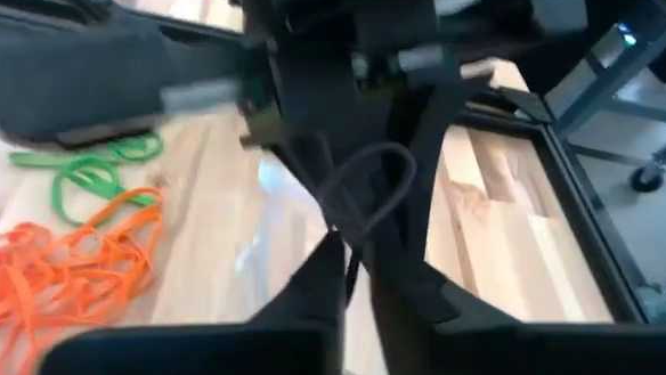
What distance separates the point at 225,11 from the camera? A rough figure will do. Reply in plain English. Depth: 50 cm.
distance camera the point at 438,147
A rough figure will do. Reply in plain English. 13 cm or so.
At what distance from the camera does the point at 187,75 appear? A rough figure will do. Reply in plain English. The camera is 10 cm from the point at 187,75.
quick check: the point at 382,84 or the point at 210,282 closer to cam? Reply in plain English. It looks like the point at 382,84 is nearer.
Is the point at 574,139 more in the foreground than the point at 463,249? No.
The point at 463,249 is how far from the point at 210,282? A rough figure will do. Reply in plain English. Approximately 23 cm.
